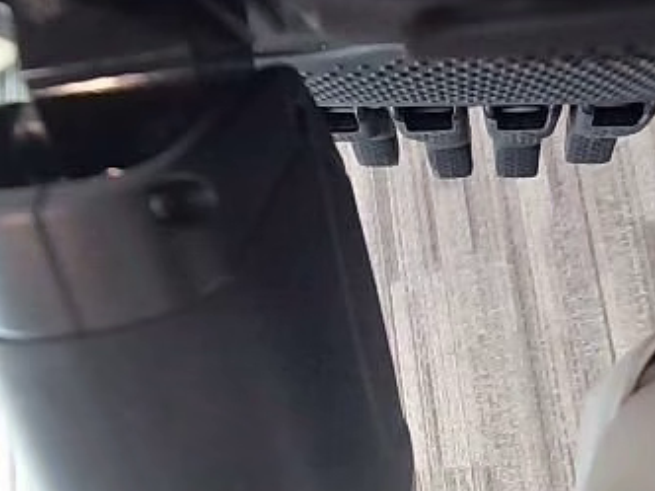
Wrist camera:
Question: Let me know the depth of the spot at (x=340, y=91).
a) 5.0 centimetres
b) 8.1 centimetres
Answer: b

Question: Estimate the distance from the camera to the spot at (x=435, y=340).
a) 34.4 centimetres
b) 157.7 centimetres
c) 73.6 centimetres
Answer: c

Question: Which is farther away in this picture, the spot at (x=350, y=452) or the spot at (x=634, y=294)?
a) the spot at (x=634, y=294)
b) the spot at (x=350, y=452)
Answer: a

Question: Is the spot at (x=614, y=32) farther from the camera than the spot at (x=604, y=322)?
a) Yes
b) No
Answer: b

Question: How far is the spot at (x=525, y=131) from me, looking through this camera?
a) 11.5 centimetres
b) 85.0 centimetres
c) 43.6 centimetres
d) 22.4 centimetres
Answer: a

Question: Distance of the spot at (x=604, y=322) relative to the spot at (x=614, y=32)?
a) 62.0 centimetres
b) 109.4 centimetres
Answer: a

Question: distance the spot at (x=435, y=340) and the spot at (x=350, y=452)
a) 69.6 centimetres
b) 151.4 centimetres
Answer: a

